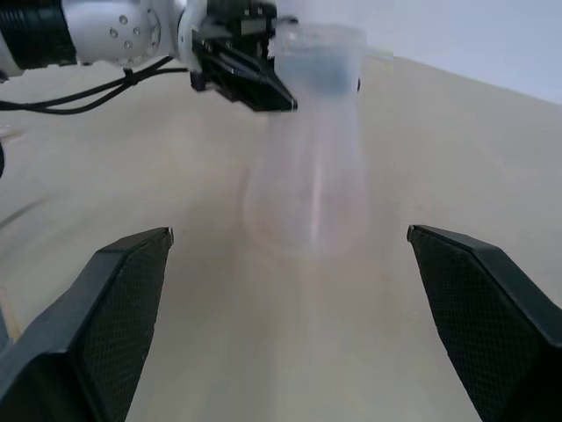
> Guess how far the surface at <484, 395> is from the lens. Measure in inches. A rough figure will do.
The depth is 3in.
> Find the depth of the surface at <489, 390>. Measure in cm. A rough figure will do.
Its depth is about 7cm.
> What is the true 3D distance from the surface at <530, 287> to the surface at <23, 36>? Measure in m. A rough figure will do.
Roughly 0.30m in a straight line.
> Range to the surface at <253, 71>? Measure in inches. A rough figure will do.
Its depth is about 8in.
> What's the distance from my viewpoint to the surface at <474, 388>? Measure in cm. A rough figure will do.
7cm or so.
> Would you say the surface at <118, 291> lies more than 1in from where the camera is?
Yes.
